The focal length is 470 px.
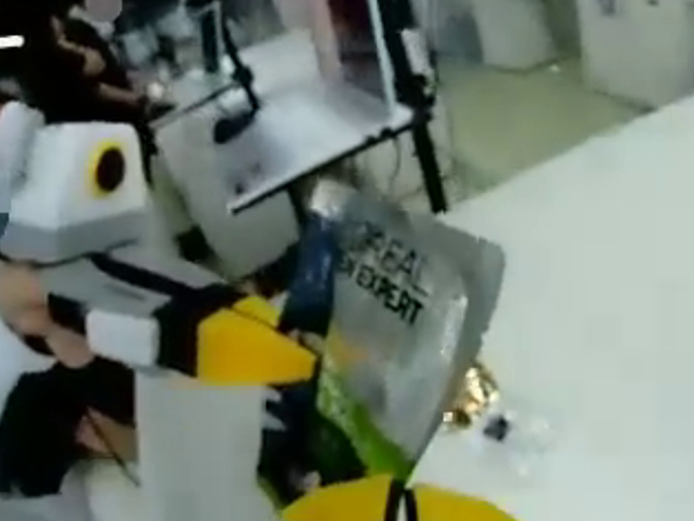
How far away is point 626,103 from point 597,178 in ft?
7.702

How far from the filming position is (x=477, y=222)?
58.8cm

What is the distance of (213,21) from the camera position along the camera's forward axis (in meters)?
1.199

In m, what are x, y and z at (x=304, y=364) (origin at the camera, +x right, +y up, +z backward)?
(-0.017, -0.041, -0.184)

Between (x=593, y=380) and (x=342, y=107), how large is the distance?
546 mm

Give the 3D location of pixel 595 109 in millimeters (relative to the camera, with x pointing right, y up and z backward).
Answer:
(1431, 897, -2371)

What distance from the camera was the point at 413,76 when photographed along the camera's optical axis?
2.344 ft

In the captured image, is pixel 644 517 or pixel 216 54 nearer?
pixel 644 517

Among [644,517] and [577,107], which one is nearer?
[644,517]

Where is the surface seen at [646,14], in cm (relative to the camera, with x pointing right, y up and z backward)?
(153.9, 132.7, -186.0)

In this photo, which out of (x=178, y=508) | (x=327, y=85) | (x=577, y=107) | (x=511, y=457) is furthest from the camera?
(x=577, y=107)

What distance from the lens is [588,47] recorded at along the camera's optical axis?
2.383 metres

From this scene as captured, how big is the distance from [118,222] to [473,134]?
2580 mm

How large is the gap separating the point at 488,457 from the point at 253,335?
23.9 centimetres

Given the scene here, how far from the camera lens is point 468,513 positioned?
8.5cm

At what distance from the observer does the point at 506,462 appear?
0.319 meters

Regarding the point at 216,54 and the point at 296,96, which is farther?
the point at 216,54

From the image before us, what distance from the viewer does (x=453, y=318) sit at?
11.8cm

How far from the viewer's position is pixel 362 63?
61.4 cm

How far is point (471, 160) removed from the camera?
7.591ft

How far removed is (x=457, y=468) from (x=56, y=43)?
1858mm

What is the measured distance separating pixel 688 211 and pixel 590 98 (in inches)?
99.17

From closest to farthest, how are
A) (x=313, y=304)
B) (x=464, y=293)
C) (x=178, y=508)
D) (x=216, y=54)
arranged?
(x=464, y=293) → (x=313, y=304) → (x=178, y=508) → (x=216, y=54)
